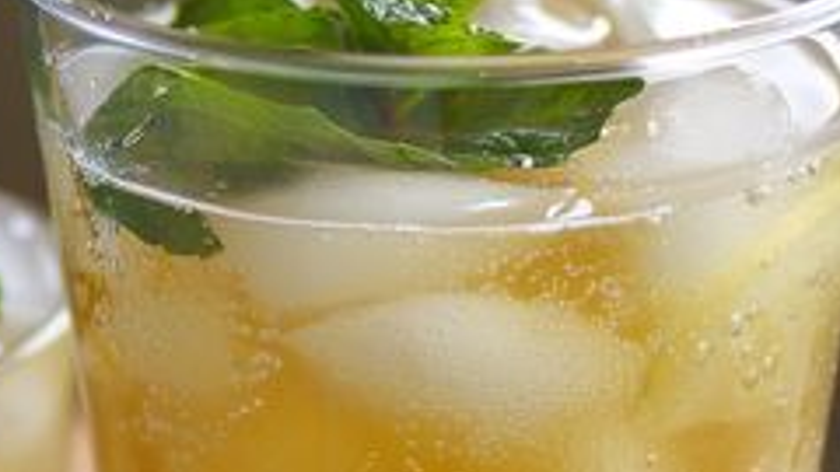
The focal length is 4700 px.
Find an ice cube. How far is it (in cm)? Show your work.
Pixel: (474, 361)
Opposite edges: (292, 344), (638, 375)
Apparent size = sqrt((638 - 292)**2 + (375 - 344)**2) = 347 px
Physical size ~ 3.3 cm
Depth = focal length * physical size / apparent size = 4700 * 3.3 / 347 = 44.7 cm
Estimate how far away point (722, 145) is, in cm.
44.6
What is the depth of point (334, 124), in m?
0.442
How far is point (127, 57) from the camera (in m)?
0.453
